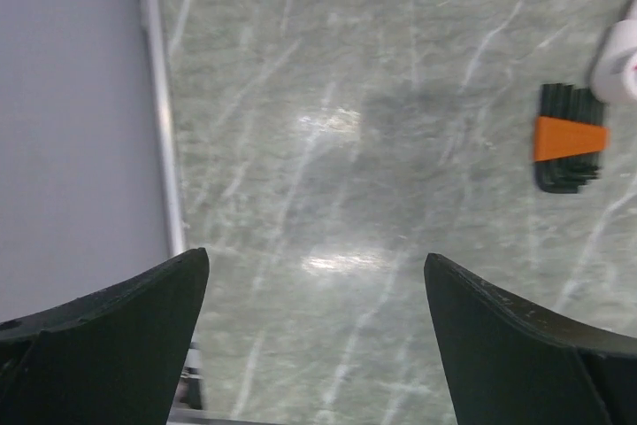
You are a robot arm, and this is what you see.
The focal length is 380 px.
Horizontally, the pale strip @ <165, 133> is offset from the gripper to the left.
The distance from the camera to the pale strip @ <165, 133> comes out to 314 millimetres.
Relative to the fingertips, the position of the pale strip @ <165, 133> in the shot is higher.
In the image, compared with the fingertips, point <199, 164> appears higher.
